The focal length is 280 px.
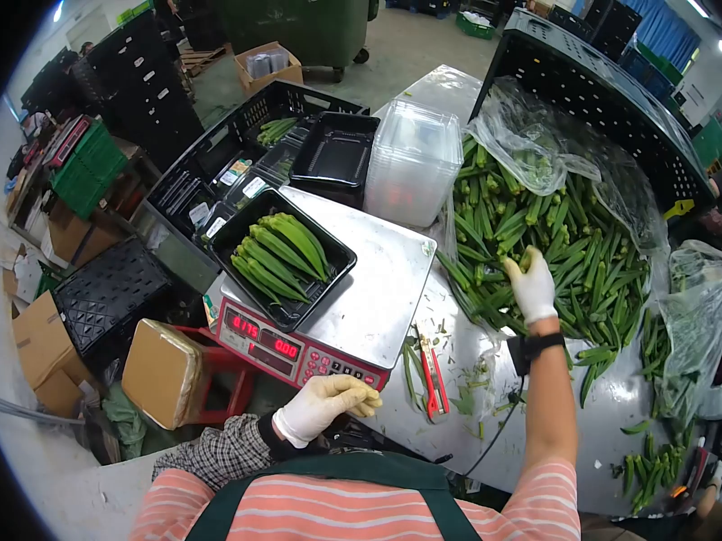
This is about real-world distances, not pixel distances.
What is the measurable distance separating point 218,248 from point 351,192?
25.6cm

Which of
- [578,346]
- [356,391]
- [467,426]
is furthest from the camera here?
[578,346]

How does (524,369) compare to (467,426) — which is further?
(467,426)

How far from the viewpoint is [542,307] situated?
33.1 centimetres

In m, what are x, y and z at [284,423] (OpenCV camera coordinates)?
(-0.089, 0.170, 0.268)

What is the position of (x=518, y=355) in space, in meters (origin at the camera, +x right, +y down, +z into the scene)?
(0.247, 0.135, 0.370)

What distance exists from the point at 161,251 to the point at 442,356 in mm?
1731

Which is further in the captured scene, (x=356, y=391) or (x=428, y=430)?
(x=428, y=430)

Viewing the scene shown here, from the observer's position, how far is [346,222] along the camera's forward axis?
0.445 metres

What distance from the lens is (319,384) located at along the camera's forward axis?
0.995 ft

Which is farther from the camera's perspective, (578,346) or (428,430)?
(578,346)

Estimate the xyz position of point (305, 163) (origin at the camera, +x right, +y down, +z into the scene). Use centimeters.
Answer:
(-11.6, -21.7, 52.7)

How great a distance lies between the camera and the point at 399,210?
543 millimetres

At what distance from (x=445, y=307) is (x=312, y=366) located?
0.267m

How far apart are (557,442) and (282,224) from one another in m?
0.484

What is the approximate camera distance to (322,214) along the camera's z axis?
0.449 meters

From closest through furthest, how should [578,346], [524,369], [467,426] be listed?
[524,369] → [467,426] → [578,346]

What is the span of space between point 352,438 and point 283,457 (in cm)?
21.9

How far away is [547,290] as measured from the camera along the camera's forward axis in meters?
0.342

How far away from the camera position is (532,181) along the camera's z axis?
1.304ft

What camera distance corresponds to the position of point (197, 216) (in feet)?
2.173

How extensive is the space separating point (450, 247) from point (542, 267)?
0.608 feet

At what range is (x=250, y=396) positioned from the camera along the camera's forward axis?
1.092 m
